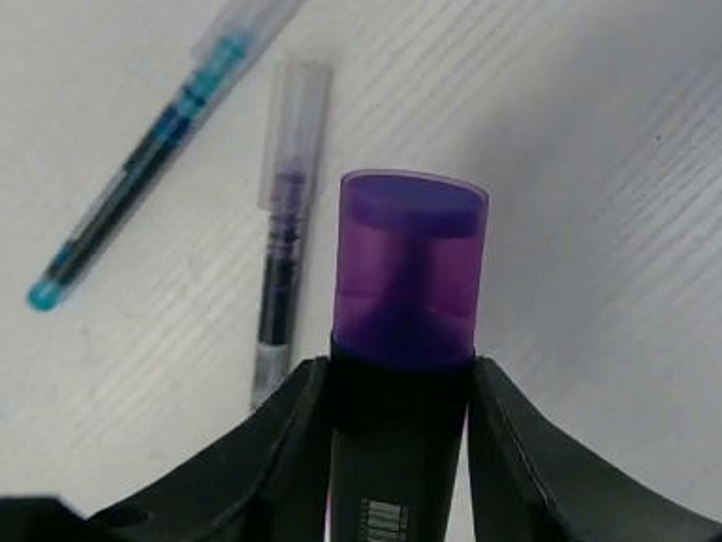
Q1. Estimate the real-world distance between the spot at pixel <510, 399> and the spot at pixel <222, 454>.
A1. 0.047 m

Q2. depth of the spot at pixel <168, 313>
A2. 0.240 m

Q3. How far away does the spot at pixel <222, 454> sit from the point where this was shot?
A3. 0.096 m

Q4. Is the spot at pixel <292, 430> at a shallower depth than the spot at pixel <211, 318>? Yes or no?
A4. Yes

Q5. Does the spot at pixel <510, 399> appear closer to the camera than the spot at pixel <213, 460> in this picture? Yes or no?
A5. No

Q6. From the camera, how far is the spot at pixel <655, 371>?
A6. 0.206 m

